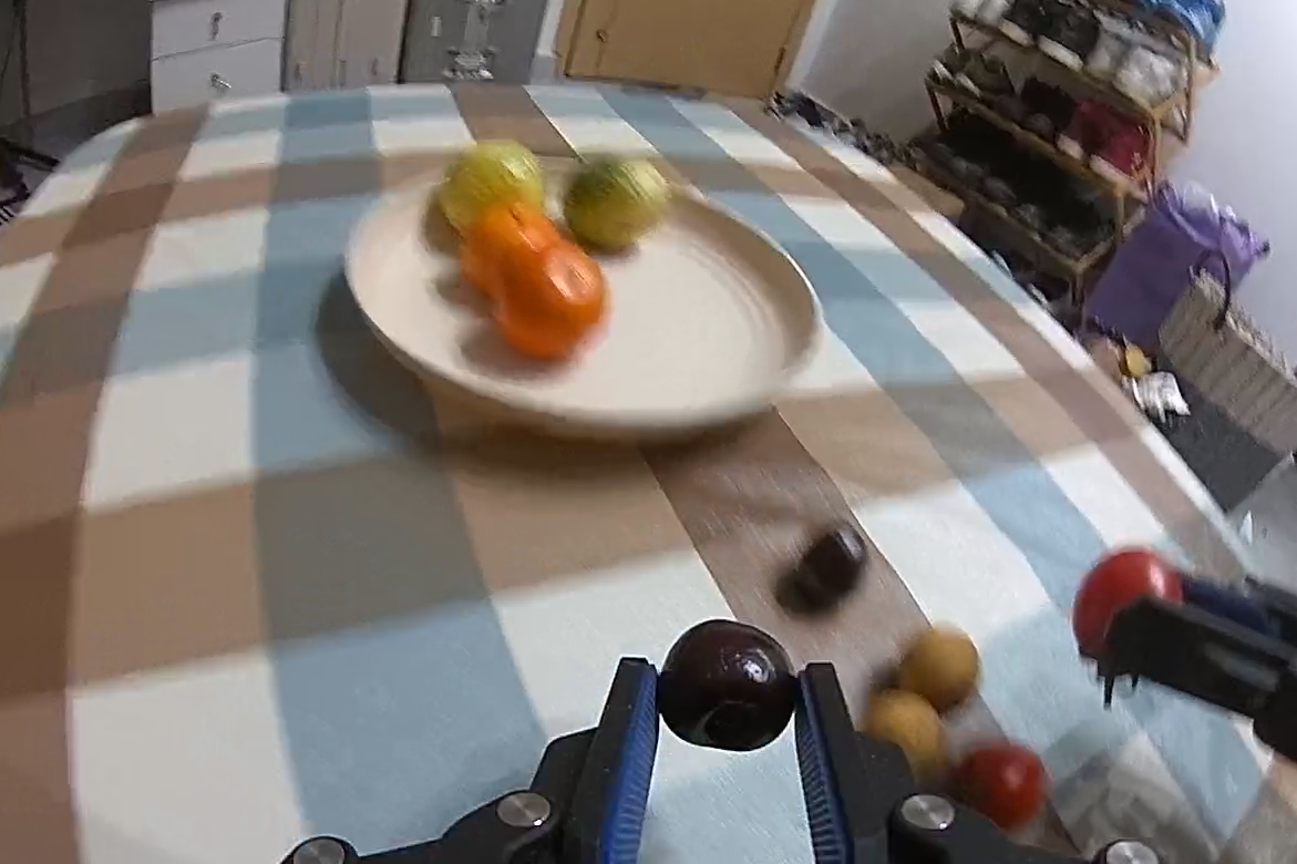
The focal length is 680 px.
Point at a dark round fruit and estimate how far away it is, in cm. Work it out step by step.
Pixel: (728, 687)
Edge pixels: (716, 747), (739, 624)
Apparent size = √((739 − 716)² + (747 − 624)²) = 125 px
True size ≈ 2.4 cm
Depth = focal length × true size / apparent size = 680 × 2.4 / 125 = 13.1 cm
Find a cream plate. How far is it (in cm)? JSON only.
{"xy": [716, 317], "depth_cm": 30.3}
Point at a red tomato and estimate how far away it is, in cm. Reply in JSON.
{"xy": [1128, 576], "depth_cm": 15.0}
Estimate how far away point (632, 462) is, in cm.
23.3
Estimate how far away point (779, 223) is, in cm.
41.2
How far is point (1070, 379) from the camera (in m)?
0.402
